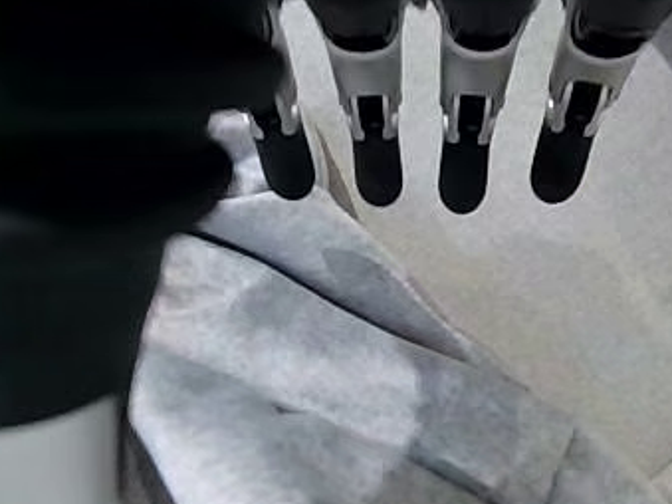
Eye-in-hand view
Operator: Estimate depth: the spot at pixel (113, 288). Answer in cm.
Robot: 5.9 cm
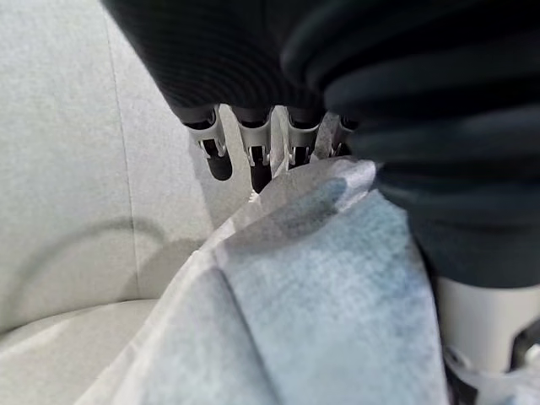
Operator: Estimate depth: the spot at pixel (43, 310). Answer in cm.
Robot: 31.6 cm
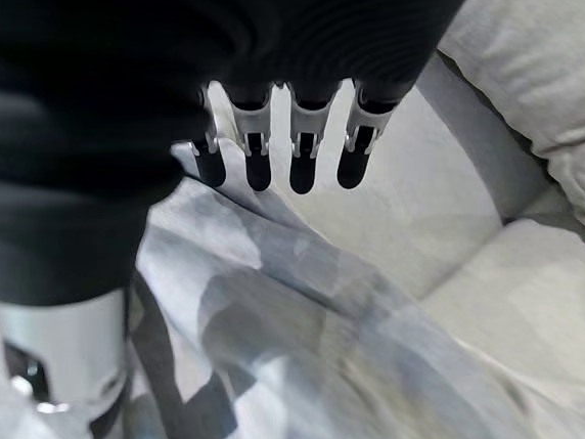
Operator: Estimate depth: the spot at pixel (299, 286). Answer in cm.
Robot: 15.5 cm
